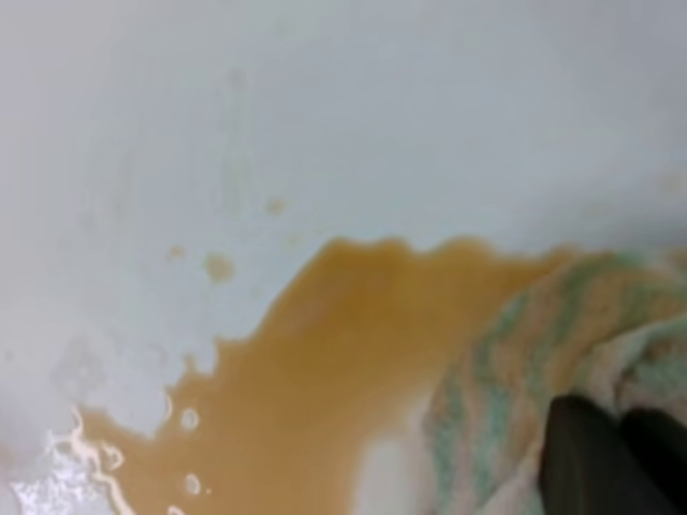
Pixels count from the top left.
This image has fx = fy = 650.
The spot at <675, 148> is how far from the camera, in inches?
7.8 inches
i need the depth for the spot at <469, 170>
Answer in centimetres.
21.1 centimetres
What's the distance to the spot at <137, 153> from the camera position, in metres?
0.241 metres
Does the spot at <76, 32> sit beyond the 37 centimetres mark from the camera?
No
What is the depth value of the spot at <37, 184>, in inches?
9.9 inches
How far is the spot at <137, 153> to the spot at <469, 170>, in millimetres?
120 millimetres
